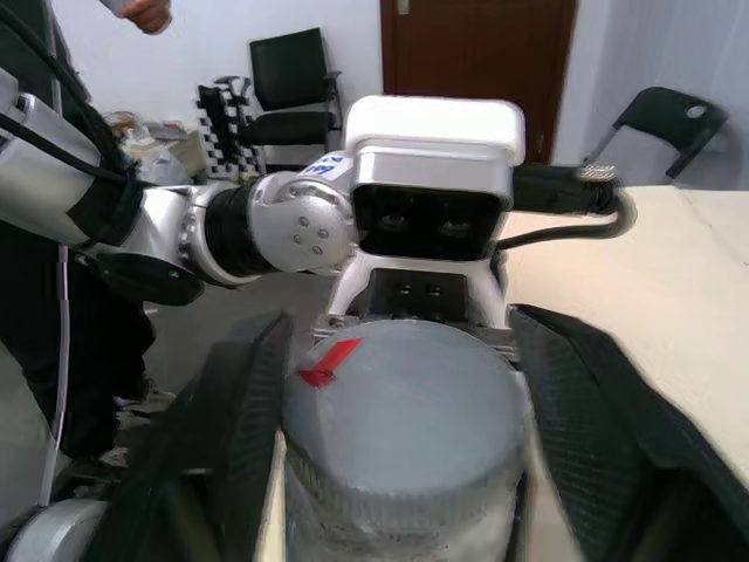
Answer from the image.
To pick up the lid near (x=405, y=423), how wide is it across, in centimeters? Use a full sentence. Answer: The true width of the lid near (x=405, y=423) is 4.3 centimeters.
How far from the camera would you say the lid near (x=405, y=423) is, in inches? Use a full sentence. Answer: The distance from the camera to the lid near (x=405, y=423) is 3.2 inches.
